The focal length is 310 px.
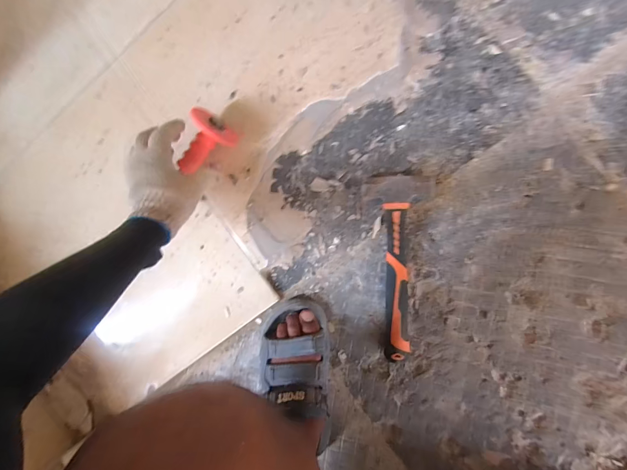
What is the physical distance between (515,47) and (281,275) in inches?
19.31

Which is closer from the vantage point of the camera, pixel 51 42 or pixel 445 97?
pixel 445 97

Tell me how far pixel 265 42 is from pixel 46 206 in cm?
49.6

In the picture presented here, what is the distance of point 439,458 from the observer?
51.0 cm

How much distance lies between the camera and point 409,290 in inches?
19.34

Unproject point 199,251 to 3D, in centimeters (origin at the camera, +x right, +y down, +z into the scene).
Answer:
(-19.6, 2.9, 52.9)

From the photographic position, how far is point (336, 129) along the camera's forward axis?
492 millimetres

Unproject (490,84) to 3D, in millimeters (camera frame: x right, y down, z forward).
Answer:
(262, -224, 459)

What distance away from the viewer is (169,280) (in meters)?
0.544

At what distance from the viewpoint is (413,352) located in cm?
49.8

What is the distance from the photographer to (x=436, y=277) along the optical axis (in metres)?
0.487

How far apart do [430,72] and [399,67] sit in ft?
0.157

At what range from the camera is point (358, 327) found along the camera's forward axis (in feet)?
1.671

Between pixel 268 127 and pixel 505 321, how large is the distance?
479 mm

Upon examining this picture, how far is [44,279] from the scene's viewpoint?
26.7 centimetres

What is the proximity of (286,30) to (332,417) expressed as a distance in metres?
0.632

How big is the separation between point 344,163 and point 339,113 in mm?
76

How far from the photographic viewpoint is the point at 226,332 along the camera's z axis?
1.755ft

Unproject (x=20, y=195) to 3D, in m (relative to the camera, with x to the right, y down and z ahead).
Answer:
(-0.551, -0.073, 0.581)
